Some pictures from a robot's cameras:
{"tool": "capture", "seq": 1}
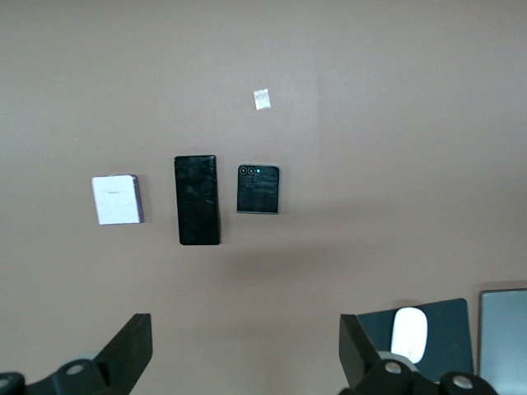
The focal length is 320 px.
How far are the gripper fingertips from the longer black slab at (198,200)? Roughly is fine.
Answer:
41 cm
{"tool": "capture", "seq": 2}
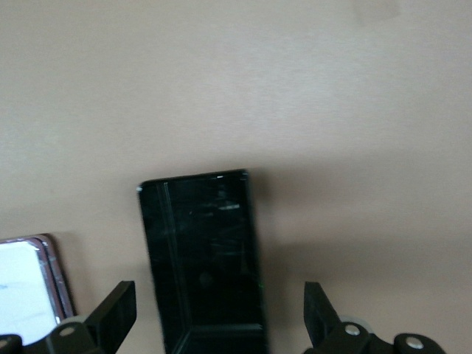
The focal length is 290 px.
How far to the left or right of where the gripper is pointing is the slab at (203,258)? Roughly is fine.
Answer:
left by 1 cm
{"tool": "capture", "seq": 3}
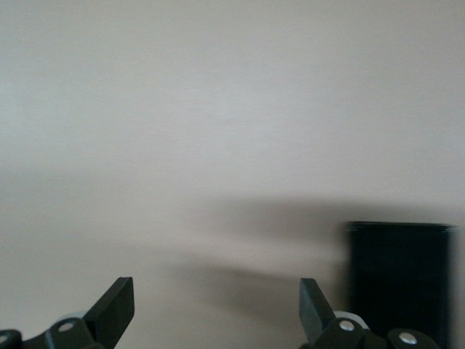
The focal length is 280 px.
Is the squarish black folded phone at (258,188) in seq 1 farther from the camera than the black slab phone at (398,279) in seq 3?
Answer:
yep
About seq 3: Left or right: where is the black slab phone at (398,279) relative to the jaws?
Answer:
right
